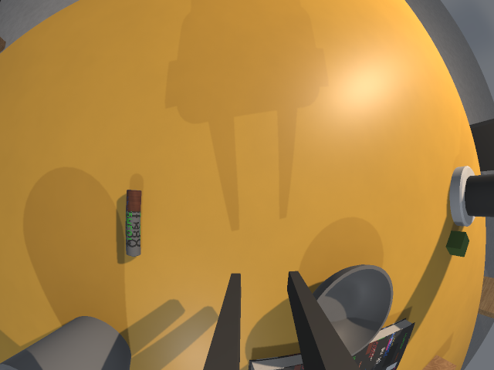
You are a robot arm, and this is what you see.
need to line the fingers up with the battery, which way, left or right? Left.
Tell me how much farther the gripper must advance to line up with the cube at (458, 243). Measure in cm. 6.1 centimetres.
Specify the displacement of the fingertips to the bowl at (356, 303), resolved along the gripper's left-right, up-down and forward-back axes. Measure in cm. 9.2 centimetres to the right, 6.2 centimetres down, 3.3 centimetres forward.
How close are the fingertips to point (141, 24), distance-wise? Measure in cm. 22.7 centimetres.
How far across, left or right, is the cube at (458, 243) from the jaws? Measure in cm. 27.4 centimetres to the right.
In the gripper frame, how far must I translate up or down so I'm aligned with the battery? Measure in cm. 2.9 centimetres up.
How far apart are the jaw tips and point (396, 342)? Measure in cm. 20.8 centimetres.
left or right of the jaws: point (461, 184) Right.
